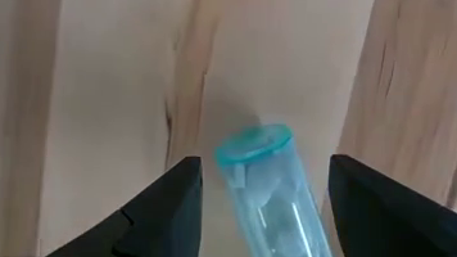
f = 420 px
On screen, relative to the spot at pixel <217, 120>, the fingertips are lower.
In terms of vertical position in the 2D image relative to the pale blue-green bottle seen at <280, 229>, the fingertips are further up.
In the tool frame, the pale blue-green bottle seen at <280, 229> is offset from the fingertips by 0 centimeters to the right, 2 centimeters down and 1 centimeter forward.
